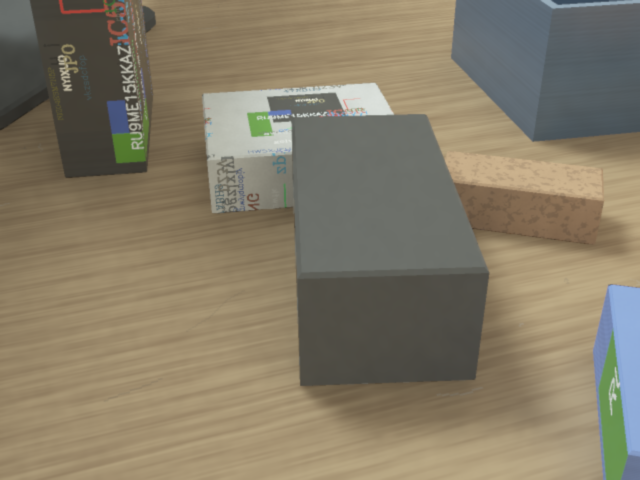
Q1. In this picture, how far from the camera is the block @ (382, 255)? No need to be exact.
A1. Approx. 23 cm.

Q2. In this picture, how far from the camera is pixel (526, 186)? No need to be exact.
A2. Approx. 31 cm.

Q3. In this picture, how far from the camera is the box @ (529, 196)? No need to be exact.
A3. Approx. 31 cm.

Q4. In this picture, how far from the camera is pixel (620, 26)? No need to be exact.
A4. Approx. 37 cm.

